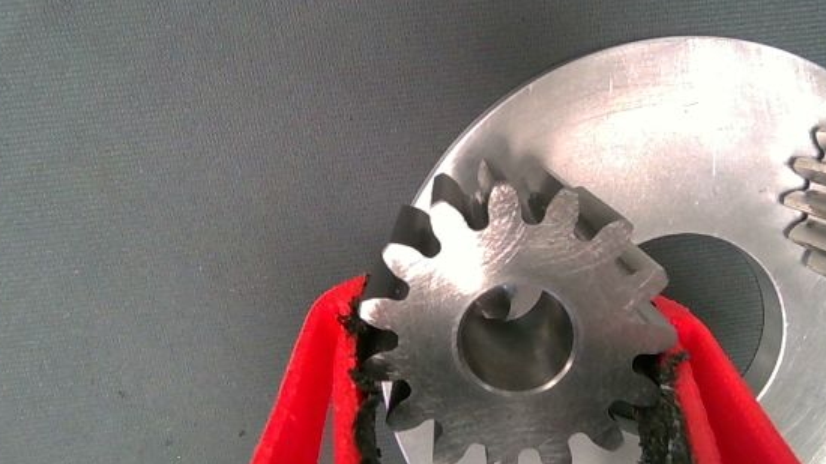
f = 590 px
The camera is 12 centimetres above the table.
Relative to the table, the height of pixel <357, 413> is 6 centimetres.
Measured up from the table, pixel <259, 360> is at 0 centimetres.
